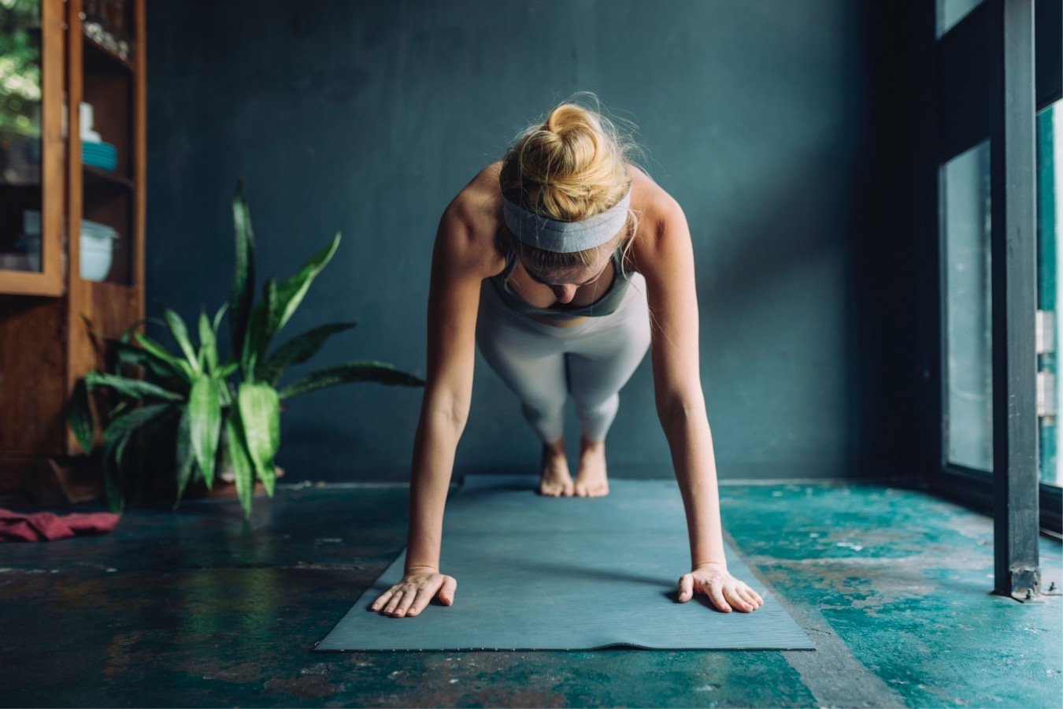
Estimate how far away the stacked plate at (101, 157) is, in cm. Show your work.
Edge pixels: (81, 156), (117, 156)
Physical size ≈ 13.0 cm
Size in pixels = 117 - 81 = 36 px
Focal length ≈ 730 px
Distance = focal length × physical size / size in pixels = 730 × 13.0 / 36 = 263.6 cm
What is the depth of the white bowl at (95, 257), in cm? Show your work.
Edge pixels: (96, 236), (96, 281)
Physical size ≈ 16.3 cm
Size in pixels = 281 - 236 = 45 px
Distance = focal length × physical size / size in pixels = 730 × 16.3 / 45 = 264.4 cm
